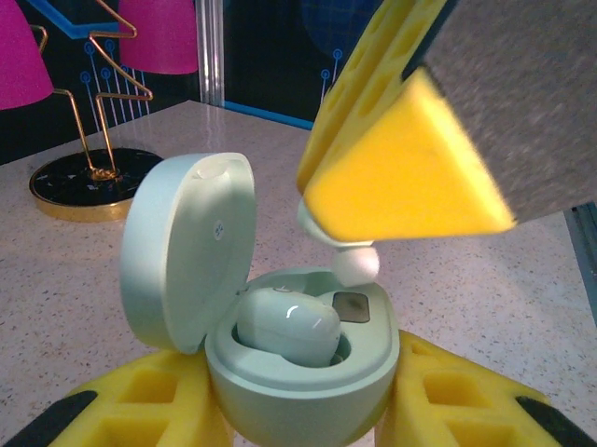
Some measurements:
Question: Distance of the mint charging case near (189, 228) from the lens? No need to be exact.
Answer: The camera sees the mint charging case near (189, 228) at a depth of 3 inches.

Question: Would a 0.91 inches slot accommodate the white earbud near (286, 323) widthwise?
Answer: yes

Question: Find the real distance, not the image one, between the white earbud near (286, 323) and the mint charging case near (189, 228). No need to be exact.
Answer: The mint charging case near (189, 228) lies at a distance from the white earbud near (286, 323) of about 1 inch.

